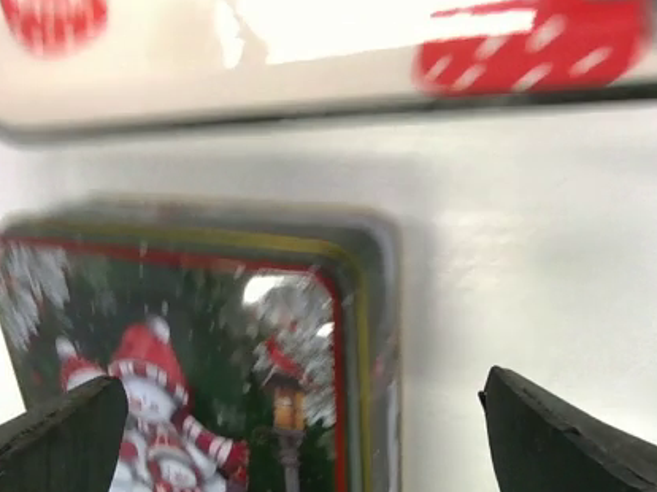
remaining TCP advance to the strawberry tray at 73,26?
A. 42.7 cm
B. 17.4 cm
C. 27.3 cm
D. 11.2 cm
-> B. 17.4 cm
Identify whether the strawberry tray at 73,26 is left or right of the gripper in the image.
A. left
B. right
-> A. left
